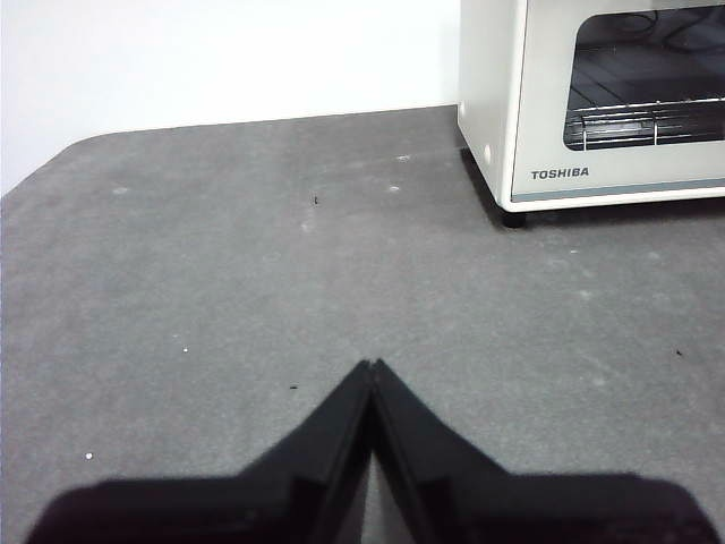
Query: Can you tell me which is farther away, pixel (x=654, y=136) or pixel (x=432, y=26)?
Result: Pixel (x=432, y=26).
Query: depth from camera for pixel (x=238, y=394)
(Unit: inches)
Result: ~11.1 inches.
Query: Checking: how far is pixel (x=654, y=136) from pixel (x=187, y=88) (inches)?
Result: ~21.5 inches.
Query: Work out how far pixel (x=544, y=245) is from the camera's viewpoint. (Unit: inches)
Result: ~15.3 inches.
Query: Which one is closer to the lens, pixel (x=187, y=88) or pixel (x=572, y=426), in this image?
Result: Pixel (x=572, y=426).
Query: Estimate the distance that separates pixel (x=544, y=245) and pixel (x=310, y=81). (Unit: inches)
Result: ~16.2 inches.
